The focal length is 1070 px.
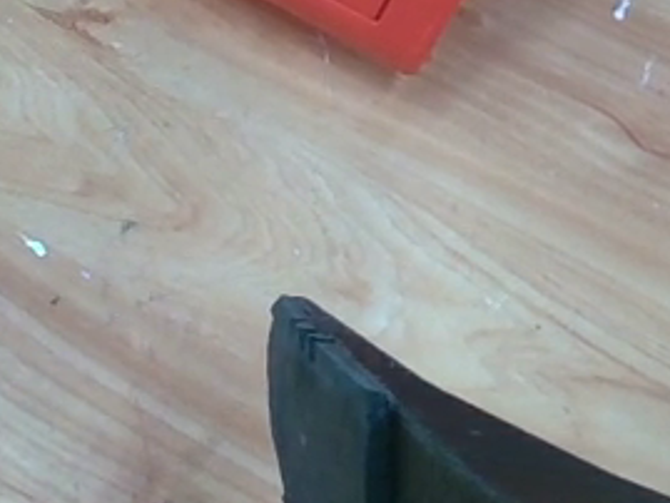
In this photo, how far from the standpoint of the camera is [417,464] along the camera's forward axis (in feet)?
0.310

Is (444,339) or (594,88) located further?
(594,88)

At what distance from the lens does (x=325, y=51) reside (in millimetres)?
314

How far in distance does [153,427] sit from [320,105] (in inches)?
3.99

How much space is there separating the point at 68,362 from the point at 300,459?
156 millimetres

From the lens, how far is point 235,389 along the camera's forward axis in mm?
280

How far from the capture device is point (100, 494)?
267 millimetres

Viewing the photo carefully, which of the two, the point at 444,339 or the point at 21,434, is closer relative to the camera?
the point at 21,434

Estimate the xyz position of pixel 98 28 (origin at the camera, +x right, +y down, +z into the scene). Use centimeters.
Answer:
(-6.8, -6.5, 30.5)

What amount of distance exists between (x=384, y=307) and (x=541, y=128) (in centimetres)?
6.9

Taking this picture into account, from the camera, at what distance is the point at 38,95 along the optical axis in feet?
0.970

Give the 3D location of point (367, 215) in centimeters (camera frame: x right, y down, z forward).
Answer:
(0.7, -1.0, 30.0)

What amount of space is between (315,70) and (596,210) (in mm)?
83

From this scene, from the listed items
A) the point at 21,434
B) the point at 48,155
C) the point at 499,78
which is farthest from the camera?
the point at 499,78

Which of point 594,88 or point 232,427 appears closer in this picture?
point 232,427

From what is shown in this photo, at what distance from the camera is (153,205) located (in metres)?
0.291

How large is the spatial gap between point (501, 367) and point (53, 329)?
11.5 centimetres

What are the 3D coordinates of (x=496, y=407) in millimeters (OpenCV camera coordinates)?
(38, 39, 290)

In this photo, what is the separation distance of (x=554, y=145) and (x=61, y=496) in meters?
0.163

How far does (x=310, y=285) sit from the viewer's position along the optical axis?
0.958 feet

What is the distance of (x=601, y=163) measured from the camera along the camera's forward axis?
0.315 meters

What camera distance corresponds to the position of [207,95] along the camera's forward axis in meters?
0.304

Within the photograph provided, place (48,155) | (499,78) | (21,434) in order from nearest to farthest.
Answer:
(21,434) < (48,155) < (499,78)
